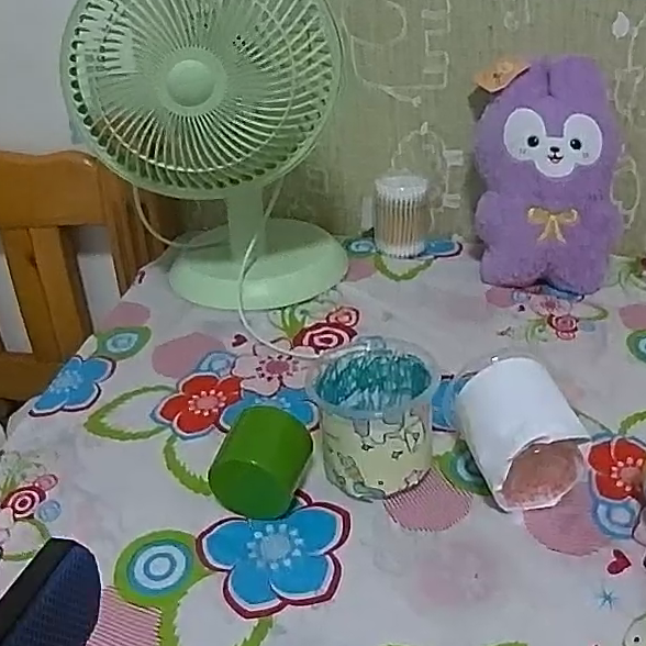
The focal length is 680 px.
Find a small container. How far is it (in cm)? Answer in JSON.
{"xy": [377, 386], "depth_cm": 43.2}
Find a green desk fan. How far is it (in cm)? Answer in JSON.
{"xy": [200, 49], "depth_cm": 43.9}
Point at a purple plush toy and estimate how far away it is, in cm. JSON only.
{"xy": [547, 218], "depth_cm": 59.4}
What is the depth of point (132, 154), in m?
0.497
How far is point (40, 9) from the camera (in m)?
0.622
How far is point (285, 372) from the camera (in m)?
0.523
